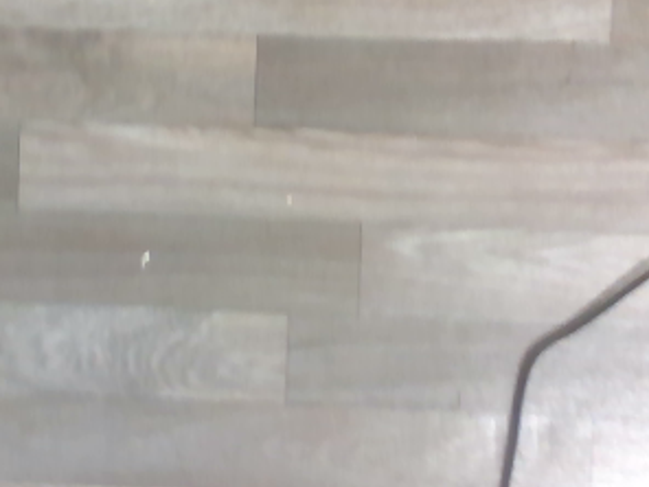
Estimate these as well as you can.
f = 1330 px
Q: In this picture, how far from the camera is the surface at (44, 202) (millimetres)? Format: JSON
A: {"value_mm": 946}
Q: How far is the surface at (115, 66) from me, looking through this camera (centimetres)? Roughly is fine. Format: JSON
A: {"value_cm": 95}
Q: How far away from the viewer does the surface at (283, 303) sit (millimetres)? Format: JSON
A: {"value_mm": 952}
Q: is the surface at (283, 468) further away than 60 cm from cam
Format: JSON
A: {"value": true}
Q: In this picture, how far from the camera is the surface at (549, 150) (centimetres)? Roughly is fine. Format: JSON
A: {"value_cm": 96}
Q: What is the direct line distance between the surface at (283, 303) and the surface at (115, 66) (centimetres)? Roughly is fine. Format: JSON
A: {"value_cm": 21}
